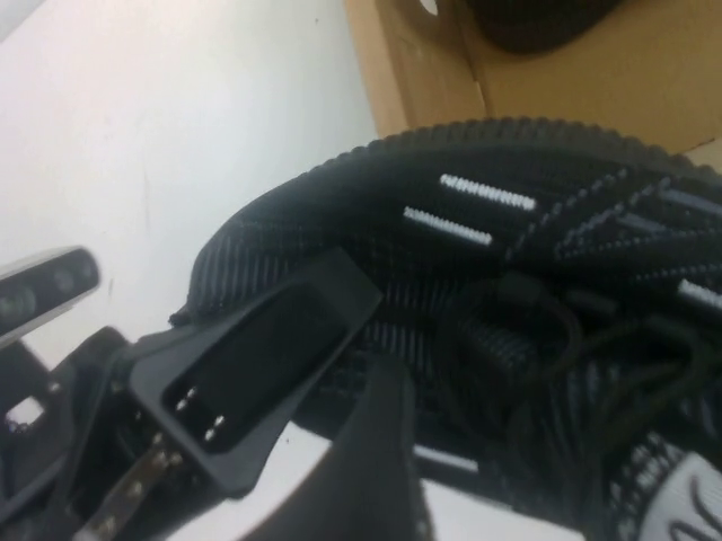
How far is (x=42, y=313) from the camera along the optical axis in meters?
0.245

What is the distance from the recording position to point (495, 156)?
0.529 ft

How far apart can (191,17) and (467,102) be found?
324 millimetres

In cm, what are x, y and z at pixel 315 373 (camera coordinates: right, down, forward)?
(-1.0, 2.7, 19.0)

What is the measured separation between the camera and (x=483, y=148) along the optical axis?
0.164m

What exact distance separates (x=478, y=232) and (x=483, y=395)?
0.040m

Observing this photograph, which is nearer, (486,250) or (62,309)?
(486,250)

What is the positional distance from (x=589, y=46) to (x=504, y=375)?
299mm

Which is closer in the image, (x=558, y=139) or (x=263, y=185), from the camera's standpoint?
(x=558, y=139)

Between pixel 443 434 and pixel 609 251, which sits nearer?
pixel 609 251

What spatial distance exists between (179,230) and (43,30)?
34.5 cm

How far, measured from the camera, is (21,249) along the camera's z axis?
2.647 ft

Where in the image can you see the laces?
(530, 327)

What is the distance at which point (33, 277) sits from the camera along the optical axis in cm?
24.5

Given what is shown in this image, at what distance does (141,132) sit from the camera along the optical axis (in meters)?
0.664

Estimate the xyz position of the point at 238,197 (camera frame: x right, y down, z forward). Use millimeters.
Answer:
(-96, -69, 579)

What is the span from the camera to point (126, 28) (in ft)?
2.232

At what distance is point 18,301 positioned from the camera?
240 millimetres
